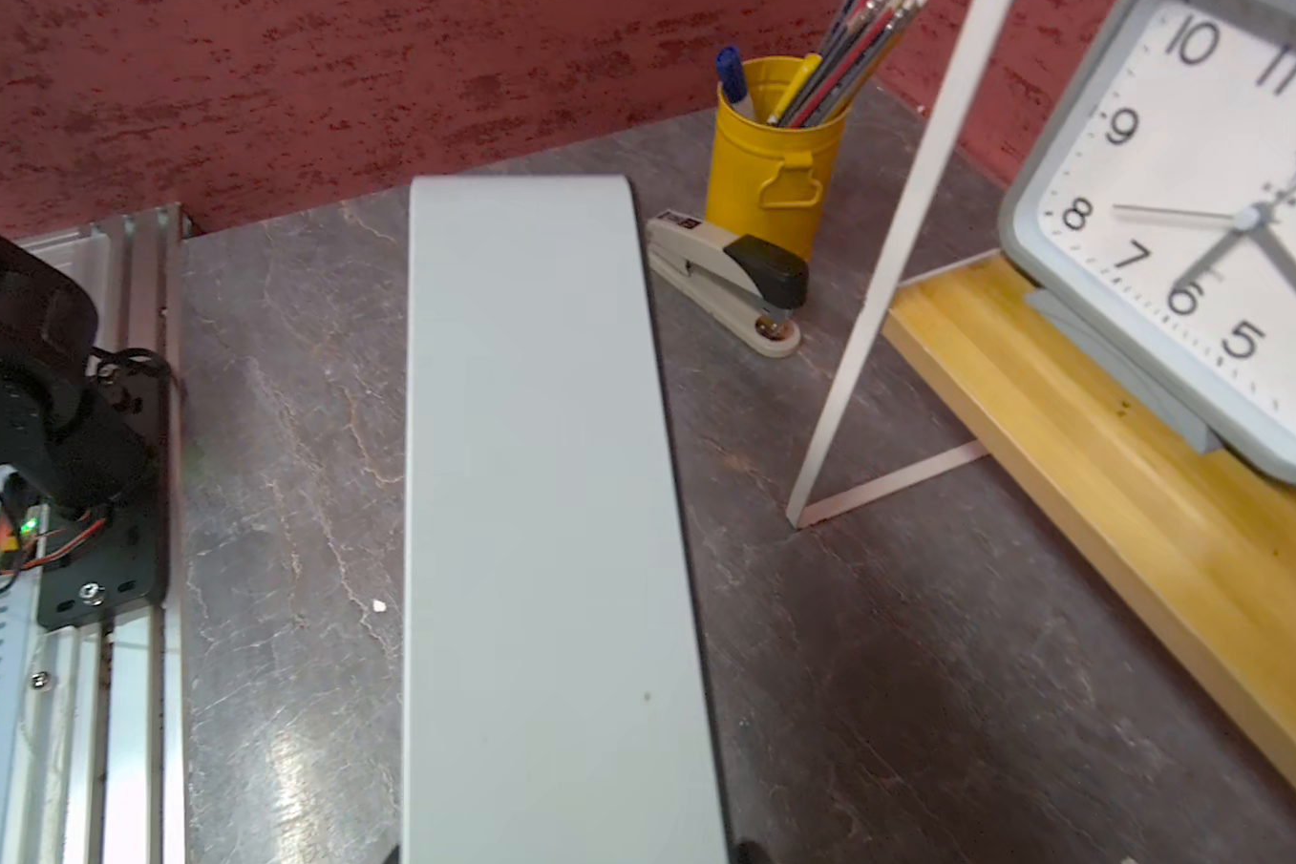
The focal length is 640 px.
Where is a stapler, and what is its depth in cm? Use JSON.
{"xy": [742, 277], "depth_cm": 46.2}
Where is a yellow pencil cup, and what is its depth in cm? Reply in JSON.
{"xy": [768, 178], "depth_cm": 45.0}
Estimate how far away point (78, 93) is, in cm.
52.8
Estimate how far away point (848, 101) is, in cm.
43.7
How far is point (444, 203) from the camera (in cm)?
11.3
